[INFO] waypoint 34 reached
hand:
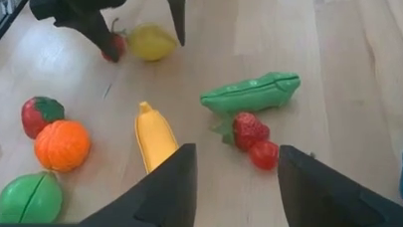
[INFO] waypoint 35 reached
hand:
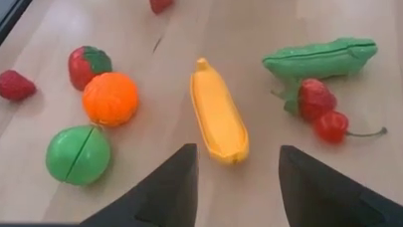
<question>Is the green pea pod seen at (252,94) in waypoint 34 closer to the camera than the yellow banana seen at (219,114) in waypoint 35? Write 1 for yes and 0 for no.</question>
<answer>0</answer>
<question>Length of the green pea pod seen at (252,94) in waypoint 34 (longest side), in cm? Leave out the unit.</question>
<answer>8.7</answer>
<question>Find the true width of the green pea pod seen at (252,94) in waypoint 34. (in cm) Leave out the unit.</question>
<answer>3.0</answer>
